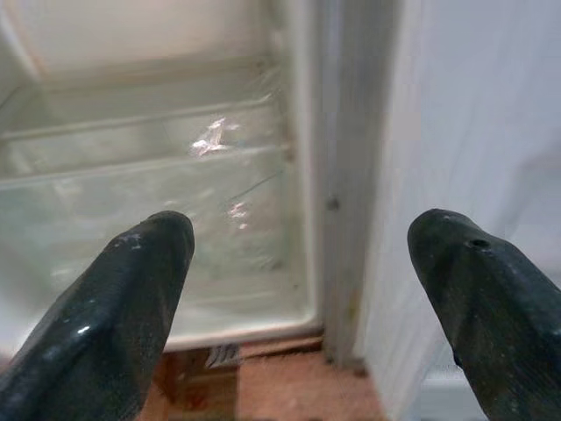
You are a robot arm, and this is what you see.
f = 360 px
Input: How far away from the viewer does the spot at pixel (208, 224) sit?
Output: 47 centimetres
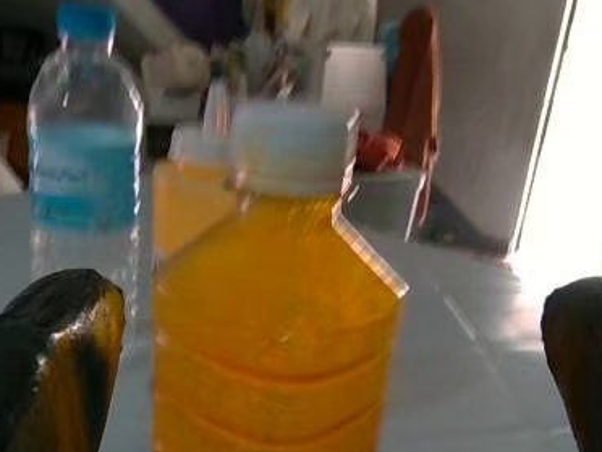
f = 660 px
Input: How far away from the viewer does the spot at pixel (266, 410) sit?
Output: 14 centimetres
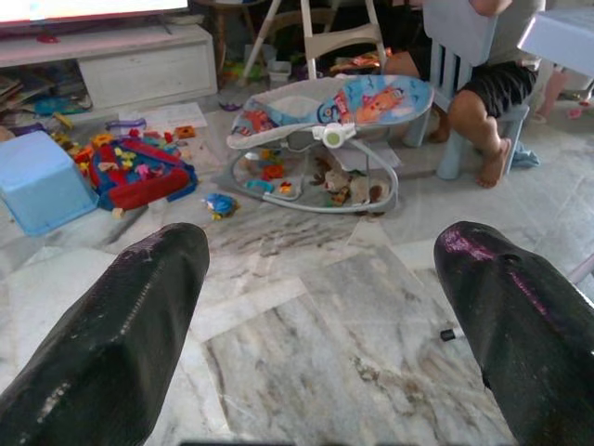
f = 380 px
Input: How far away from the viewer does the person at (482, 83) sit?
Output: 120 centimetres
